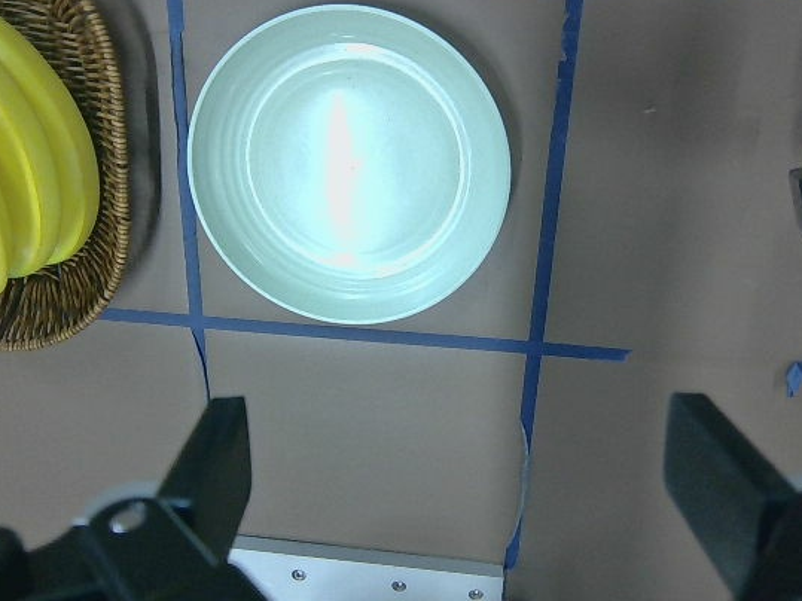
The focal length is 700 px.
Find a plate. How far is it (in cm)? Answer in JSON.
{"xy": [350, 153], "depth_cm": 43.4}
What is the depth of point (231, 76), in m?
0.412
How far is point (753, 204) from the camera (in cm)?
42.5
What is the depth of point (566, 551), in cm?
52.9
